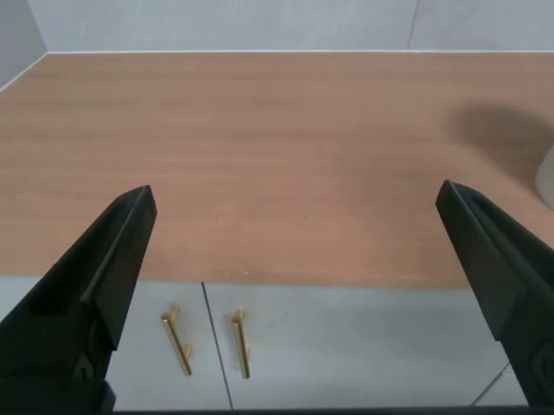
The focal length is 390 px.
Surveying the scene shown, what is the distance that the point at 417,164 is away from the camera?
1.712 ft

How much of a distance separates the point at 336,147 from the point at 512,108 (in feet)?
1.090

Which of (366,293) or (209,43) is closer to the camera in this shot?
(366,293)

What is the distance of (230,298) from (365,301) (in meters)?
0.150

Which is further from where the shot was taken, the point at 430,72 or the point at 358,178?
the point at 430,72

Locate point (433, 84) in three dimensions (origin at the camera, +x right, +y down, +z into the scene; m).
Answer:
(0.290, -0.227, 0.715)

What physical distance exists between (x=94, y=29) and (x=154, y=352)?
67.4 centimetres

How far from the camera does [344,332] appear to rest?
0.481 meters

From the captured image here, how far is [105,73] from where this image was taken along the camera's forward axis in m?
0.748

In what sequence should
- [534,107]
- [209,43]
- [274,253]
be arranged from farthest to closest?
[209,43] > [534,107] > [274,253]

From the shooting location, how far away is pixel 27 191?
47.6 cm

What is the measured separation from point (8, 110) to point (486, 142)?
0.764 metres

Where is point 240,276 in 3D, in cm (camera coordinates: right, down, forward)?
(-3.7, 6.8, 37.6)

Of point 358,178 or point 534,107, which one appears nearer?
point 358,178

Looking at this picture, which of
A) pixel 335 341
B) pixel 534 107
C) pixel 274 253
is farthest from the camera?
pixel 534 107

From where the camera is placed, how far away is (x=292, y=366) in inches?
22.20

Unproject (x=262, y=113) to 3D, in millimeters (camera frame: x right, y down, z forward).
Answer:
(-24, -153, 626)

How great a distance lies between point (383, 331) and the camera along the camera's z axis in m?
0.476

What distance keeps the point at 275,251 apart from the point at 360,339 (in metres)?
0.190

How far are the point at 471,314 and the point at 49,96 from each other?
743 mm

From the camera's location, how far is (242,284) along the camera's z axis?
39.8 centimetres

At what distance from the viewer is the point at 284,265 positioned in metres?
0.387

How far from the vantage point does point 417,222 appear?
436mm
